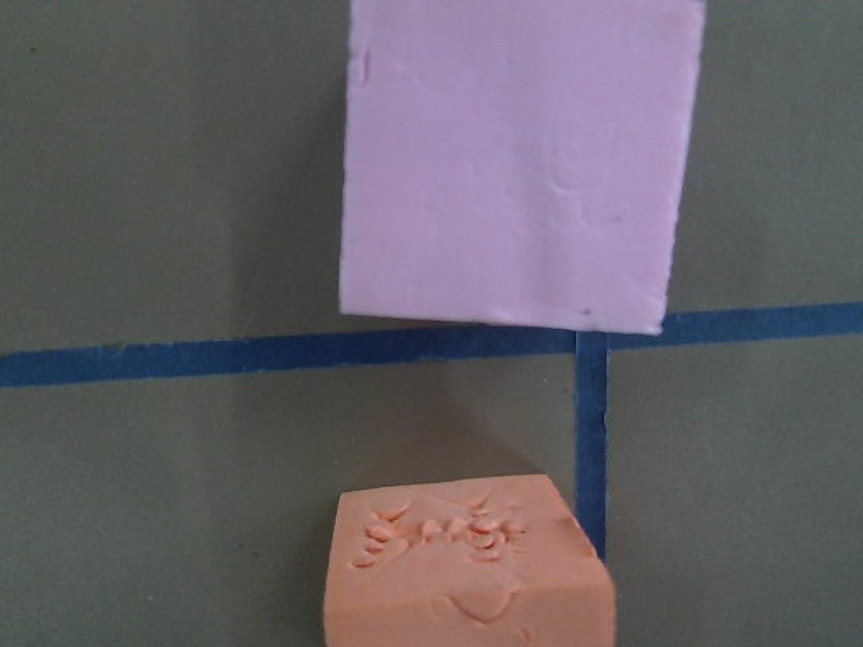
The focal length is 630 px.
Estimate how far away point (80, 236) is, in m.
0.17
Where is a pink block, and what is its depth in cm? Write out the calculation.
Position in the image: (517, 144)
Endpoints: (345, 151), (684, 167)
Size in the image = √((684 - 345)² + (167 - 151)²) = 339 px
Real size ≈ 6.2 cm
Distance from the camera = focal length · real size / size in the image = 630 · 6.2 / 339 = 11.5 cm
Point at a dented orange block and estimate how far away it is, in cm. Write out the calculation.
Position in the image: (478, 562)
Endpoints: (331, 560), (598, 560)
Size in the image = 598 - 331 = 267 px
Real size ≈ 6.1 cm
Distance from the camera = focal length · real size / size in the image = 630 · 6.1 / 267 = 14.4 cm
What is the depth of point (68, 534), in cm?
17.9
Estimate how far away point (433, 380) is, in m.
0.18
